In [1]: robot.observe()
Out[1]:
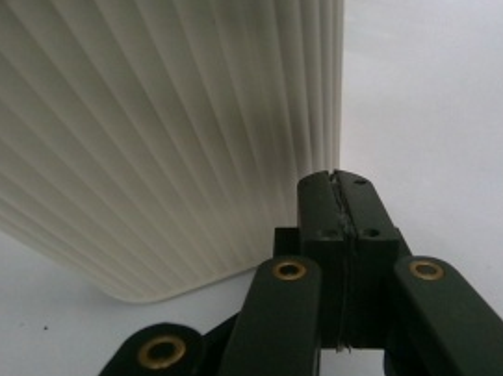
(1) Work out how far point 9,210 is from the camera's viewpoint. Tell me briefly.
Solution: Somewhere near 94 mm.
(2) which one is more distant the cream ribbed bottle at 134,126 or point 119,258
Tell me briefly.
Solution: Point 119,258 is the farther one.
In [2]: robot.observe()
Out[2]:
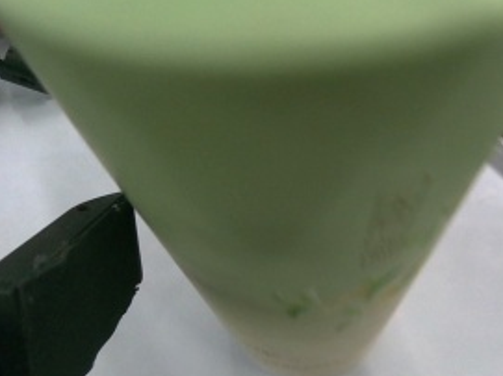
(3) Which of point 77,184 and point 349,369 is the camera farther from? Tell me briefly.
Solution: That's point 77,184.
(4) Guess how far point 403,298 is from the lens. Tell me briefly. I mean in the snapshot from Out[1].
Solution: It's roughly 64 mm from the lens.
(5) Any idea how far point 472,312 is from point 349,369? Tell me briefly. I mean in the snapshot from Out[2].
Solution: Roughly 65 mm.
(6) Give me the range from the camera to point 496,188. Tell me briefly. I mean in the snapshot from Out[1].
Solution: Depth: 144 mm.
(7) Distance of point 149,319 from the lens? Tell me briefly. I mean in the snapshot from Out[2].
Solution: Looks like 206 mm.
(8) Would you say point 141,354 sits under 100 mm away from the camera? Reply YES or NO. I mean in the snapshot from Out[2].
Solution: NO
